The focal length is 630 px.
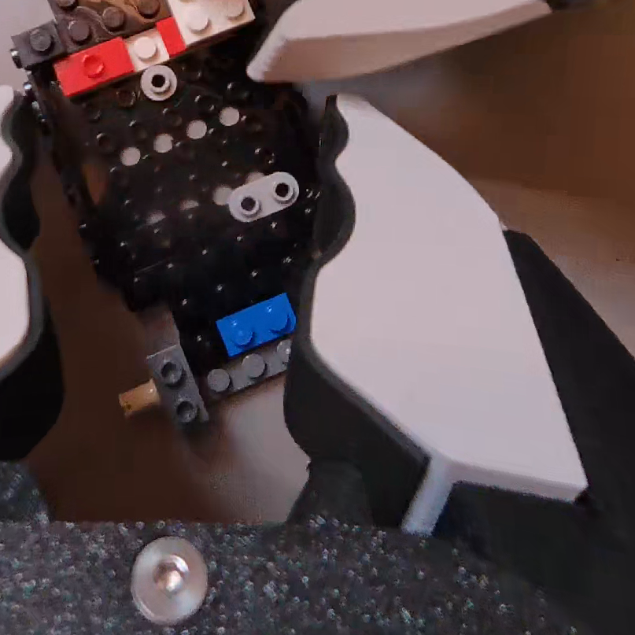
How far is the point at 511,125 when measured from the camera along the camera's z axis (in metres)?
0.153

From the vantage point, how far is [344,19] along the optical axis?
0.320 feet

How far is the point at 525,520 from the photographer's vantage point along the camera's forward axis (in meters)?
0.069

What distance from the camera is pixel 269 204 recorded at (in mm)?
136

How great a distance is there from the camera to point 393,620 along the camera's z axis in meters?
0.057

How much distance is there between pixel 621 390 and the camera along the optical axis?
8.2cm

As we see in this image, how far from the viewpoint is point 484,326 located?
3.33 inches
